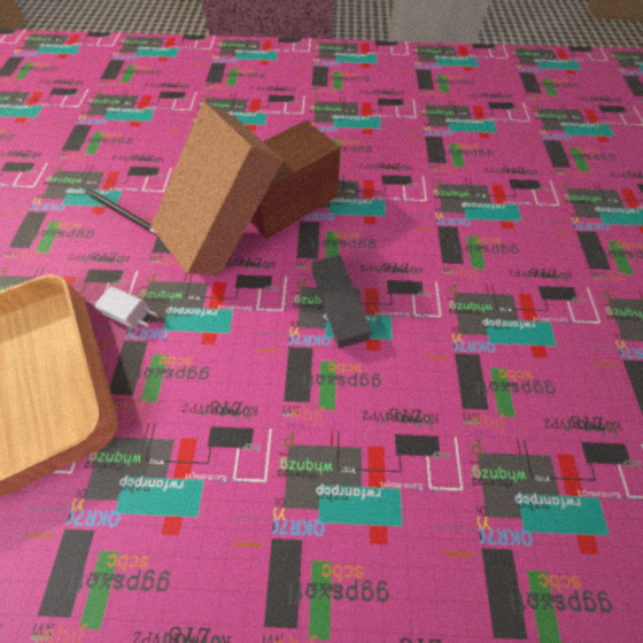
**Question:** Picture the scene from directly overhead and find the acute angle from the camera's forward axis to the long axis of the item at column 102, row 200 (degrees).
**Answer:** 58

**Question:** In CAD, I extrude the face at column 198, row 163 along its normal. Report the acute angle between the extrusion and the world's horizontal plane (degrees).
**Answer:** 44

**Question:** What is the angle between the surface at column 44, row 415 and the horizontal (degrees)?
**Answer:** 0

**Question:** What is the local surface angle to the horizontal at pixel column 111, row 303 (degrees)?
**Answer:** 1

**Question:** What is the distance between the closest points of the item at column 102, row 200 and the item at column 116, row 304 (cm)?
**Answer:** 8.1

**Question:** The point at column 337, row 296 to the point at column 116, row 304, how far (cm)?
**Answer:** 20.9

